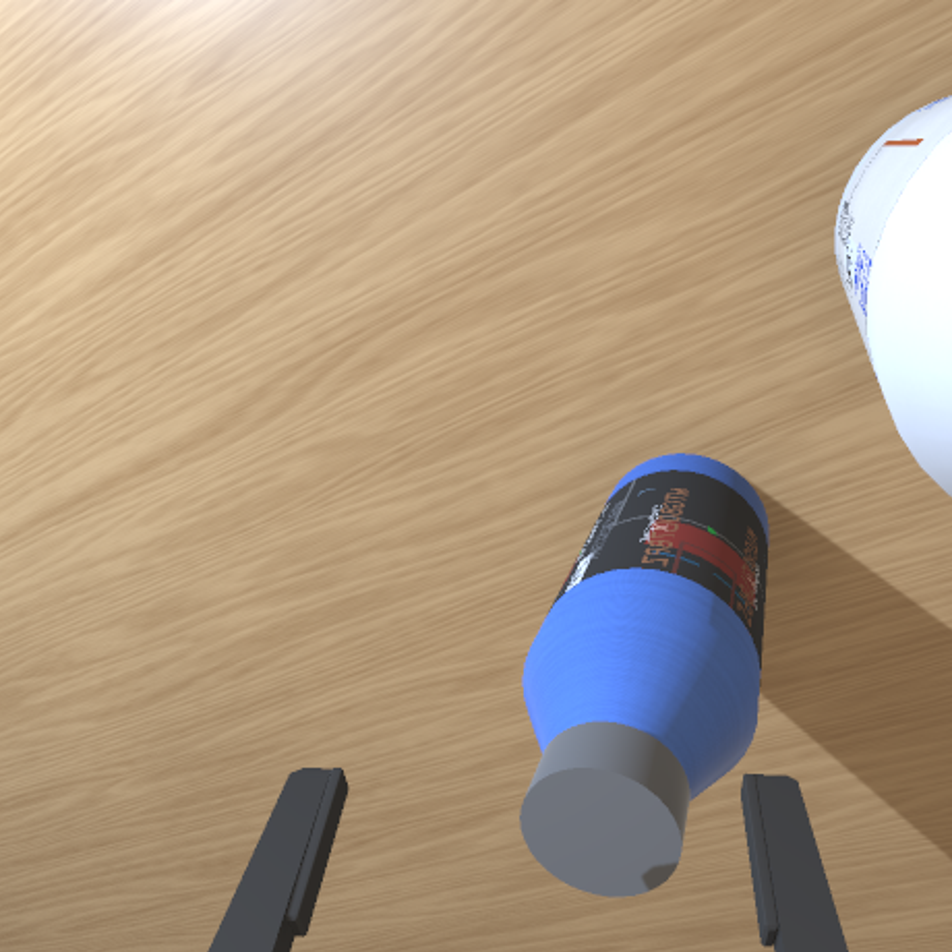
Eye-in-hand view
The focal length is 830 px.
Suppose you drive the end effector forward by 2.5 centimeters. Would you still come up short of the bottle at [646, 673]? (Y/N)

Y.

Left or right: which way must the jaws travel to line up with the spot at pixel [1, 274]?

From the hand's current position, the spot at pixel [1, 274] is to the left.

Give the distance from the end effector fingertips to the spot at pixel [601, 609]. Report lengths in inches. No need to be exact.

The spot at pixel [601, 609] is located 2 inches from the end effector's fingertips.

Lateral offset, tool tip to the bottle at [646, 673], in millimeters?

The arm's lateral step to align the jaws with the bottle at [646, 673] is 17 millimeters right.

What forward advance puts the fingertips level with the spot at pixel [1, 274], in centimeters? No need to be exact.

The approach depth from the fingertips to the spot at pixel [1, 274] is about 20 centimeters.

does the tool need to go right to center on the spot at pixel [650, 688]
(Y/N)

Y.

